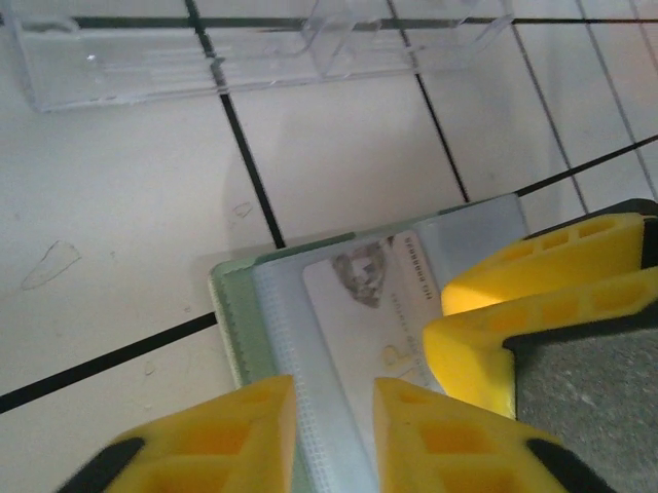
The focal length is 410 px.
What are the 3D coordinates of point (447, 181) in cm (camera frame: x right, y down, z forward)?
(5.6, -3.1, 18.9)

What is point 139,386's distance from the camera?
0.111 metres

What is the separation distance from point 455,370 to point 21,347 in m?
0.112

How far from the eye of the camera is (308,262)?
13.6 cm

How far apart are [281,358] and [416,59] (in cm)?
15.6

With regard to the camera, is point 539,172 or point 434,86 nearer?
point 434,86

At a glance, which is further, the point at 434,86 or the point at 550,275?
the point at 434,86

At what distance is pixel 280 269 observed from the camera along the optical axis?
5.18 inches

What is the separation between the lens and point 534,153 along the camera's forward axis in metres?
0.229

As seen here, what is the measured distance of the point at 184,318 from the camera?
121mm

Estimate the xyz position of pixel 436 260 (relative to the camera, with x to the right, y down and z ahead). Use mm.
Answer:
(44, 5, 165)

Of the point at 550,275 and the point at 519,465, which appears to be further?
the point at 550,275

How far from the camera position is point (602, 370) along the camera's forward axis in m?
0.078

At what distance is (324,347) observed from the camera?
130 millimetres

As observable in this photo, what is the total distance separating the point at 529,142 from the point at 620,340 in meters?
0.184

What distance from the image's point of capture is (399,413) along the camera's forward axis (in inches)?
2.87

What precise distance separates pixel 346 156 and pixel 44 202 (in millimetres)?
103

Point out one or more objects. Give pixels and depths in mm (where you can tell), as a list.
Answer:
- pale credit card (360, 309): 140 mm
- clear acrylic stand (207, 62)
